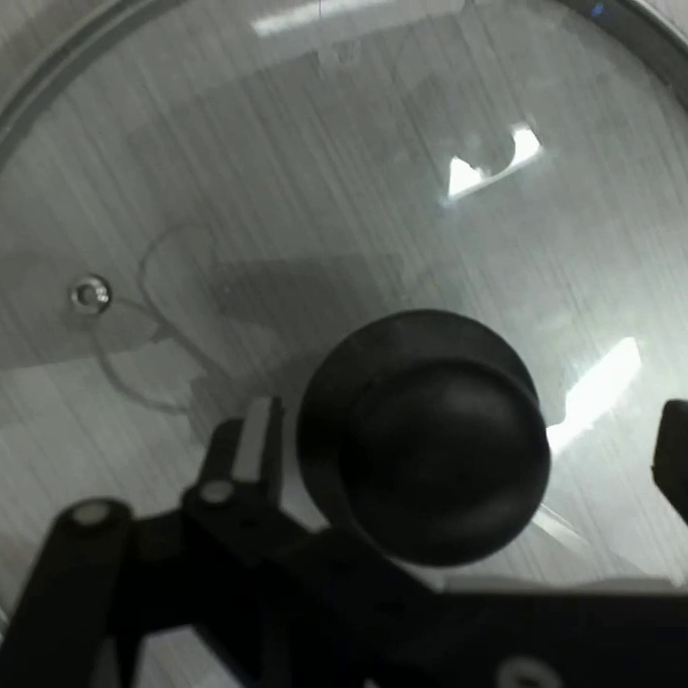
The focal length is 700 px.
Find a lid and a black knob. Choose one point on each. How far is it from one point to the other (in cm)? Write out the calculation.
Lid: at (277, 170), depth ≈ 18.6 cm
Black knob: at (421, 433), depth ≈ 13.8 cm
Offset across the image ≈ 7.1 cm
Depth offset = 18.6 - 13.8 = 4.8 cm
Straight-line distance = √(offset across the image² + depth offset²) = √(7.1² + 4.8²) = 8.6 cm
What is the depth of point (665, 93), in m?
0.20
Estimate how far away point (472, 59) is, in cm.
18.8
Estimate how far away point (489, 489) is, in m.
0.14
